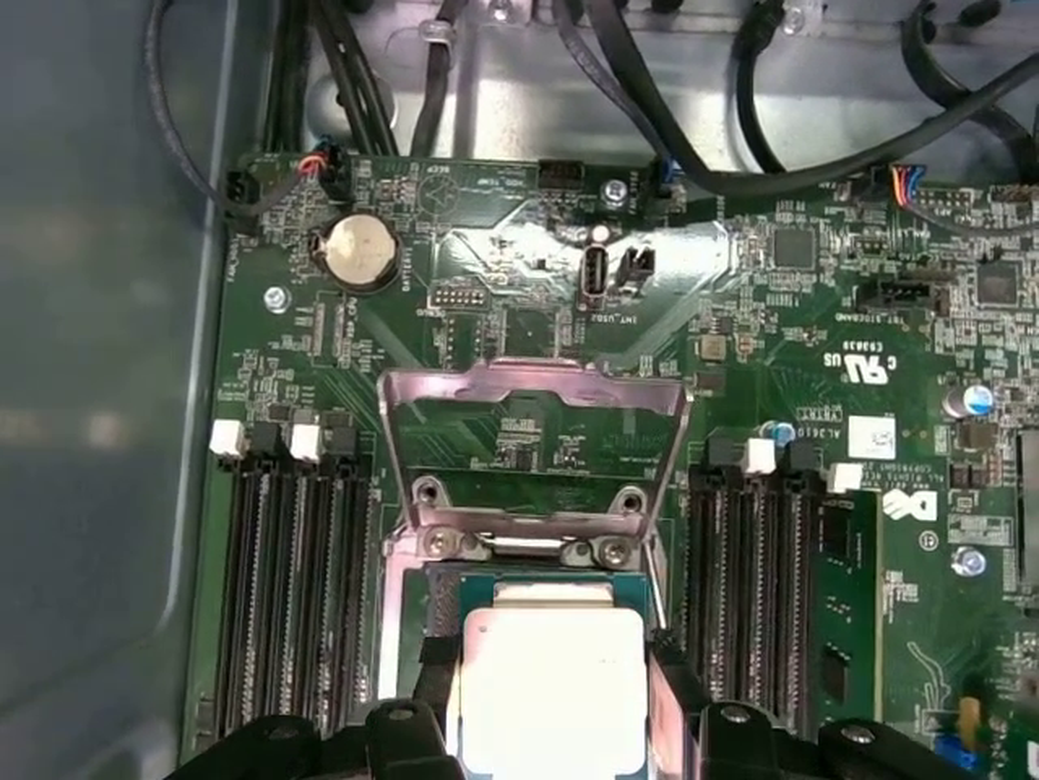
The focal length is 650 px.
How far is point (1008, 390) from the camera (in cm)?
17.9
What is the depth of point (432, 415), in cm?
18.0
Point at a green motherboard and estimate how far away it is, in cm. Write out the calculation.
Pixel: (828, 329)
Edge pixels: (215, 455), (1029, 476)
Size in pixels = sqrt((1029 - 215)^2 + (476 - 455)^2) = 814 px
Actual size ≈ 21.8 cm
Distance from the camera = focal length * actual size / size in pixels = 650 * 21.8 / 814 = 17.4 cm
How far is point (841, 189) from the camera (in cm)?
18.5
